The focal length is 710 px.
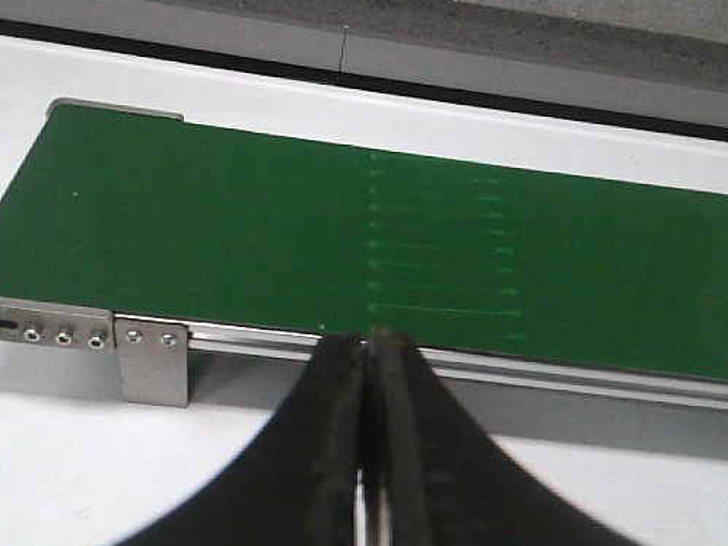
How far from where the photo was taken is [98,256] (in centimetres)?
35.4

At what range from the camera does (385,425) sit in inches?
3.74

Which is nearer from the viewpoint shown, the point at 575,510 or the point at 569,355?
the point at 575,510

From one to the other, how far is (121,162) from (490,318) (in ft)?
0.726

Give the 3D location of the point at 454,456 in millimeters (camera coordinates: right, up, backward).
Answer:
(10, -20, -82)

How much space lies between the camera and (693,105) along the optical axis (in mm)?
616

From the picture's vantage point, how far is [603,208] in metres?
0.437

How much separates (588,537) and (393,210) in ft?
1.140

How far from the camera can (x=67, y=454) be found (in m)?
0.359

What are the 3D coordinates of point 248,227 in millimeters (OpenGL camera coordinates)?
(-62, 25, -384)

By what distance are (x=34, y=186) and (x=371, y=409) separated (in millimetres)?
329

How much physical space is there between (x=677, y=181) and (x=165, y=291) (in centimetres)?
43.3

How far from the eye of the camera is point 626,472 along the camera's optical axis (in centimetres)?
40.1

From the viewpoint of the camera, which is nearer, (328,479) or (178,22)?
(328,479)

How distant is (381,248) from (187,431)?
5.44 inches

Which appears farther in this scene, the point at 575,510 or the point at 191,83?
the point at 191,83

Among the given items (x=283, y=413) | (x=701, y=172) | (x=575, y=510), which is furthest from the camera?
(x=701, y=172)

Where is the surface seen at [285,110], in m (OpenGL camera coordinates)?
(-0.064, 0.131, -0.569)

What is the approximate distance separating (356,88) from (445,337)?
1.057ft

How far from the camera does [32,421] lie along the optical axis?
0.368m

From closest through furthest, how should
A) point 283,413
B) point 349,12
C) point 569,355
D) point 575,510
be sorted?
point 575,510 → point 283,413 → point 569,355 → point 349,12

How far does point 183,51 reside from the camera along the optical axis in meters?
0.594

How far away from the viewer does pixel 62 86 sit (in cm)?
54.6
